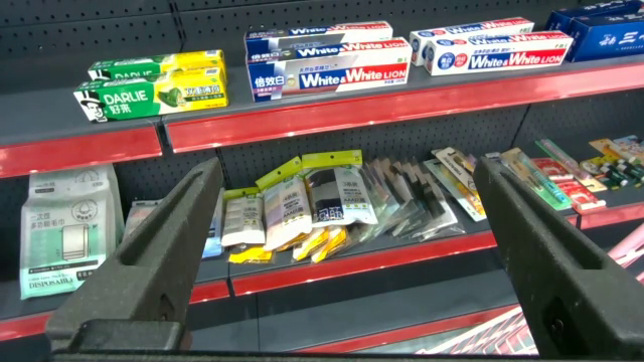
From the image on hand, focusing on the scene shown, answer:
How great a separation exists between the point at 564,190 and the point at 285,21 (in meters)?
0.842

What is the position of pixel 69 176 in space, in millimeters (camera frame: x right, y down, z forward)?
(-558, -25, 774)

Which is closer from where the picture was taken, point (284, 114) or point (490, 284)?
point (284, 114)

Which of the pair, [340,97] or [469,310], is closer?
[340,97]

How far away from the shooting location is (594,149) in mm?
1016

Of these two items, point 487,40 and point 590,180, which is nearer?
point 487,40

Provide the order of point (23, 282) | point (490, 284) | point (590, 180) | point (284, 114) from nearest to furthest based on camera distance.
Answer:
point (284, 114) → point (23, 282) → point (590, 180) → point (490, 284)

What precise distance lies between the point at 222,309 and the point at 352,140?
68.8cm

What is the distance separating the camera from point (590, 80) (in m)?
0.518

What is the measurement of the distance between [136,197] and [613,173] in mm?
1337

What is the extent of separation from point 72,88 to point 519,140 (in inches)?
45.31

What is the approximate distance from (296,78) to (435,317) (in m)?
0.897

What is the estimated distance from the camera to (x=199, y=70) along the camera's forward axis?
453 millimetres

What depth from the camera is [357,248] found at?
772 mm

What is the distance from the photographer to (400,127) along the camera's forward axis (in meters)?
0.907

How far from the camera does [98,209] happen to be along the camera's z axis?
760mm

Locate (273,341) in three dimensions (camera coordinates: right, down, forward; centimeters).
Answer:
(-11.7, 47.8, 102.7)

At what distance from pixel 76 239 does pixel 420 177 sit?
0.845 m

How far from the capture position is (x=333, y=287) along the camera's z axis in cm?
112.2

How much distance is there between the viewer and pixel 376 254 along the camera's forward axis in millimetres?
763

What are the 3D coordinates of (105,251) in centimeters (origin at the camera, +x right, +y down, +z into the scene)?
(-46.0, 14.5, 74.8)

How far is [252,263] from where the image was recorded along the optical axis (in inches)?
30.67

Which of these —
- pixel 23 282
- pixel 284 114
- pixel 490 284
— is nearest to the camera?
pixel 284 114
